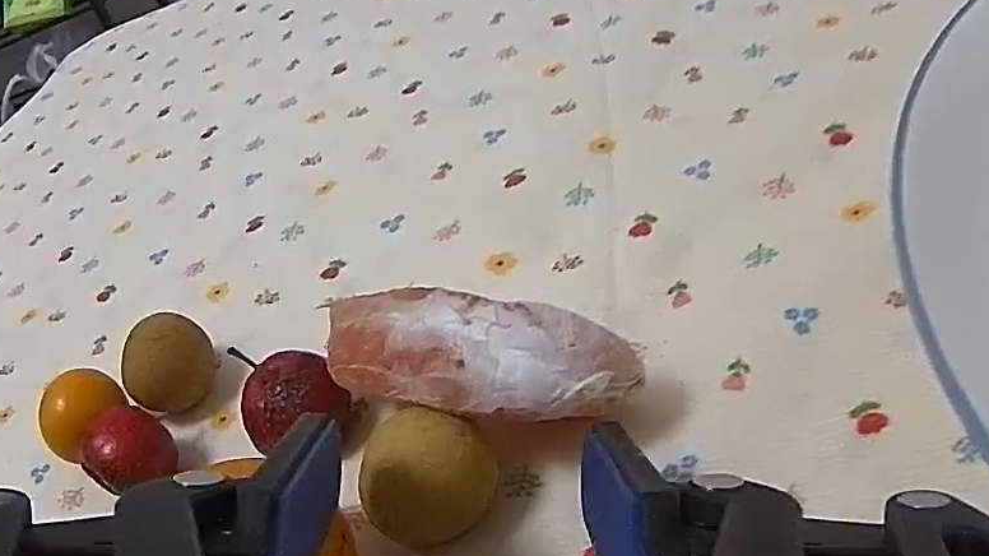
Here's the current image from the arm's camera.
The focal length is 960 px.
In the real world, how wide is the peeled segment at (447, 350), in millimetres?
22 mm
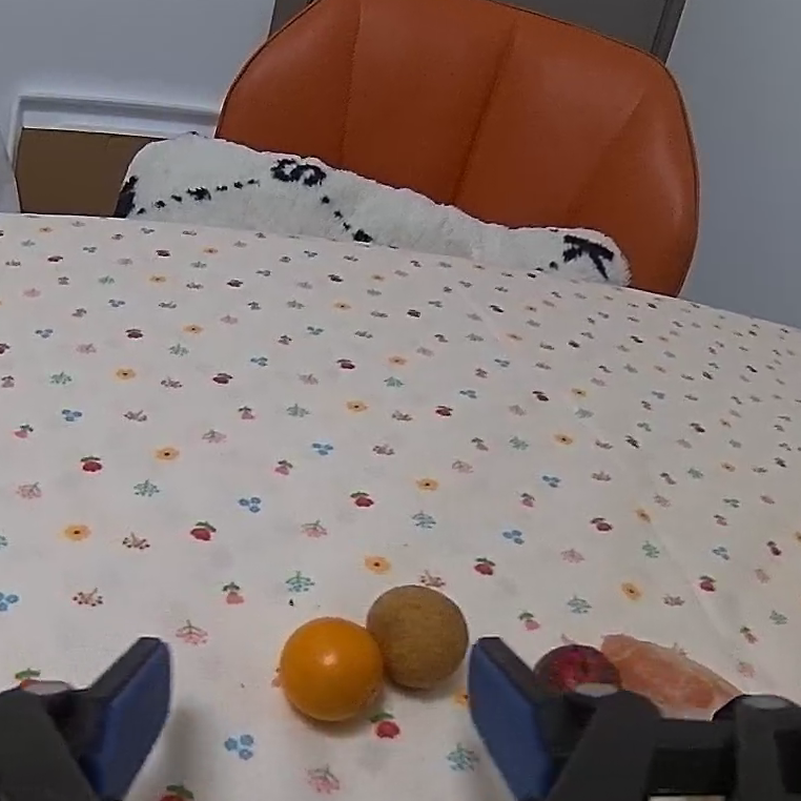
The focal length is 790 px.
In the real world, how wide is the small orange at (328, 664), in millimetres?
24 mm
